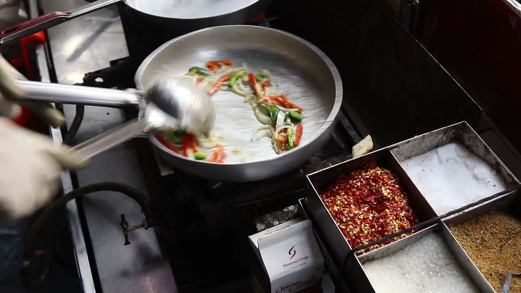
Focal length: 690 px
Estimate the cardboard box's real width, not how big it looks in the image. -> 8.9 cm
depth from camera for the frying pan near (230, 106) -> 109.7 cm
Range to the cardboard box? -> 86.9 cm
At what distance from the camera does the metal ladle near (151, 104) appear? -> 95.4 cm
